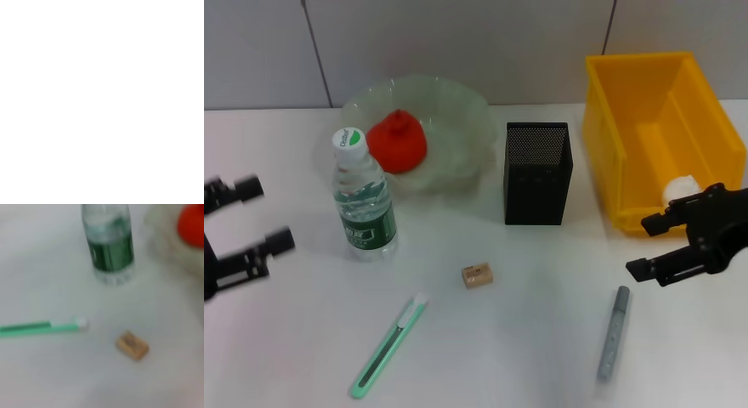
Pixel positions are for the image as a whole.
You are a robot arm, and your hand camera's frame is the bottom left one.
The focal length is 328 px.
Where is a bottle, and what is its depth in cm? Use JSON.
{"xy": [108, 234], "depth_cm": 39.6}
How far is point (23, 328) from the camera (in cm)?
42.8
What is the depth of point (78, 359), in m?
0.39
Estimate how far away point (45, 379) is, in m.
0.38
